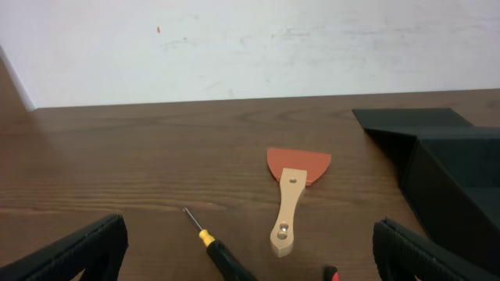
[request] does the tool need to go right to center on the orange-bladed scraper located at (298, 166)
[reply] yes
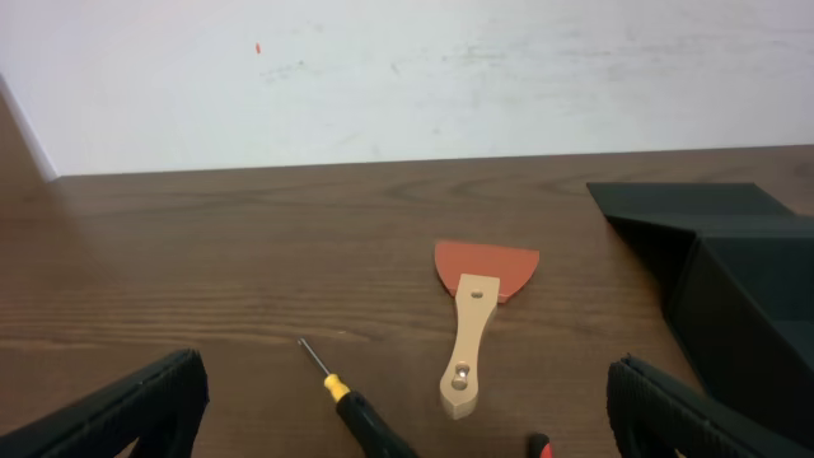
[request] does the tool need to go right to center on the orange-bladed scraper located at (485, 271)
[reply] yes
